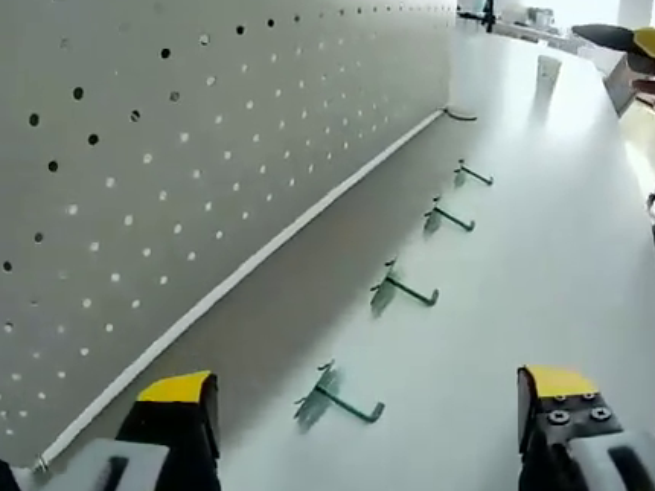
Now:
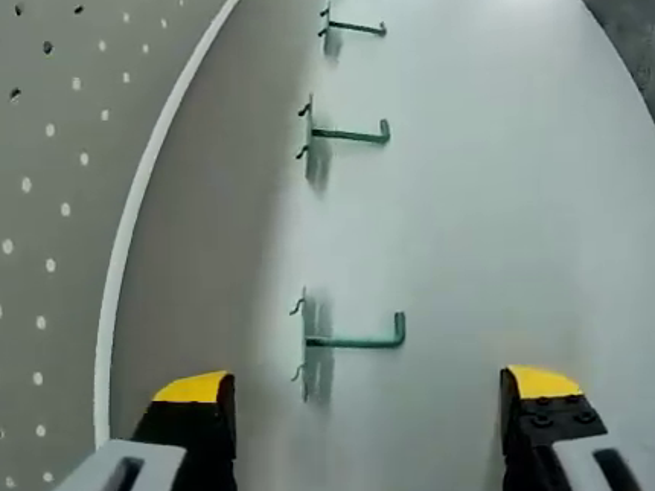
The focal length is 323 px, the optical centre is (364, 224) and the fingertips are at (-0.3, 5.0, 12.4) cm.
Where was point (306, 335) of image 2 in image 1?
[318, 384]
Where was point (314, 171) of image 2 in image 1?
[378, 303]
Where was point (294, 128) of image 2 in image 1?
[379, 271]
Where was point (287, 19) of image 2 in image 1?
[407, 193]
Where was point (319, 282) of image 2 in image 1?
[343, 364]
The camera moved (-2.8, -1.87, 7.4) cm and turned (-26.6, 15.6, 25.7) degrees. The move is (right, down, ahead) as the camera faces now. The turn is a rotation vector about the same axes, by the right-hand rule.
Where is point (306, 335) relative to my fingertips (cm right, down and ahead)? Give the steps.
Match in image 1: (318, 384)
Lens distortion: too large to triangulate
Estimated depth ~ 12.7 cm
Right of the camera ~ -2.4 cm
Down from the camera ~ 4.6 cm
Offset = (right, down, depth) - fingertips = (-2.4, 4.6, 12.7) - (-0.3, 5.0, 12.4) = (-2.1, -0.4, 0.3) cm
Is that point where the fingertips would close? maybe
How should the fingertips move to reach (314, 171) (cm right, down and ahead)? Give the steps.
Match in image 1: (378, 303)
Lens distortion: too large to triangulate
Estimated depth ~ 15.5 cm
Right of the camera = (x - centre x) * depth / focal length = (314 - 364) * 15.5 / 323 = -2.4 cm
Down from the camera = (y - centre y) * depth / focal length = (171 - 224) * 15.5 / 323 = -2.5 cm
Offset = (right, down, depth) - fingertips = (-2.4, -2.5, 15.5) - (-0.3, 5.0, 12.4) = (-2.1, -7.5, 3.1) cm
Is that point where the fingertips would close? no
